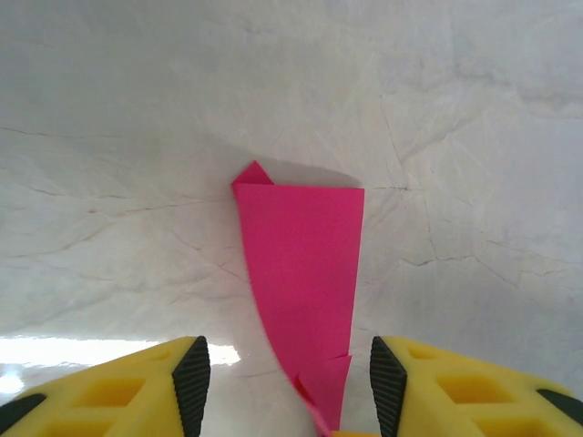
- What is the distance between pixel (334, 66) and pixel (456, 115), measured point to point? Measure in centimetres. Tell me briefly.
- The direct distance between pixel (334, 66) and pixel (456, 115) works out to 9.4 cm.
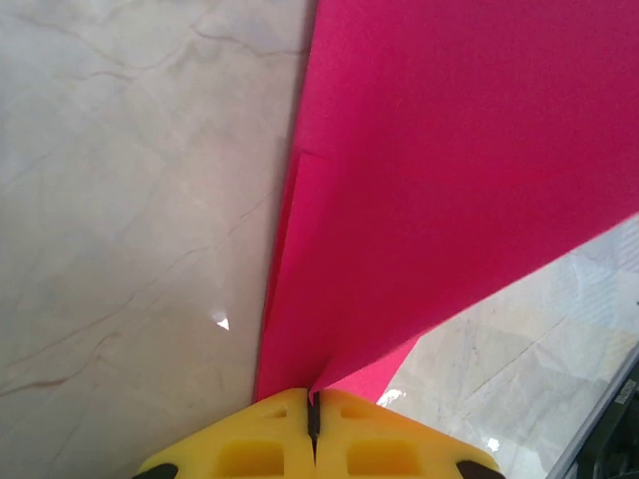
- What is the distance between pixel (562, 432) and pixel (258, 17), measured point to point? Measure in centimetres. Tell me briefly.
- The direct distance between pixel (562, 432) and pixel (258, 17) works out to 27.7 cm.
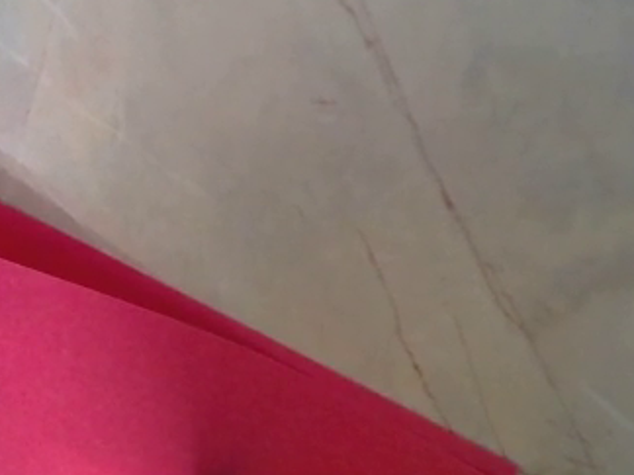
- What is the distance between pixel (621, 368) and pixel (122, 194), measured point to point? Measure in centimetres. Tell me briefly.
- The direct distance between pixel (621, 368) and pixel (122, 194) works out to 4.8 cm.
